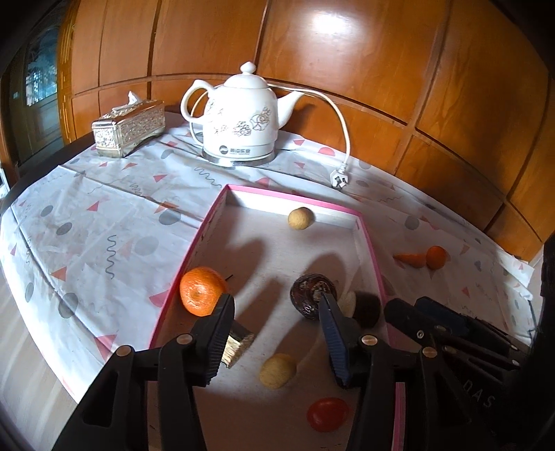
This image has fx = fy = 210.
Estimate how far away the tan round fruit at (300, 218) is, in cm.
25.8
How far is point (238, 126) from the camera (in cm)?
32.0
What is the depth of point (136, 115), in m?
0.336
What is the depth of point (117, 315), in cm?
14.7
